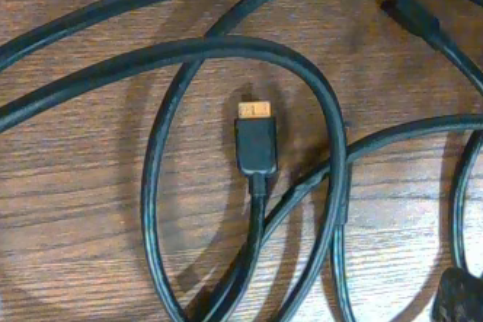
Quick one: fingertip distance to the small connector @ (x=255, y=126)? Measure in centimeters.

8.7 centimeters

